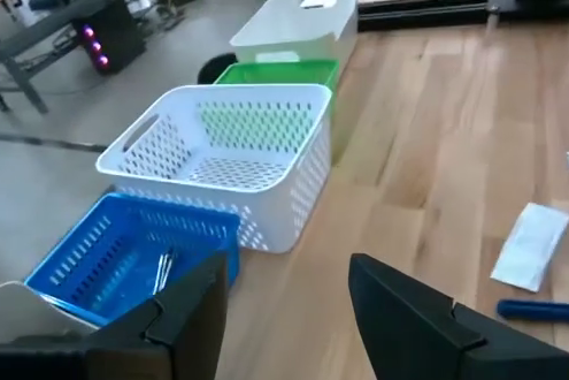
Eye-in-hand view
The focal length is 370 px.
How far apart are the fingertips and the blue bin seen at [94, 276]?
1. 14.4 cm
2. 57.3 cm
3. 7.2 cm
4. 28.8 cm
4.
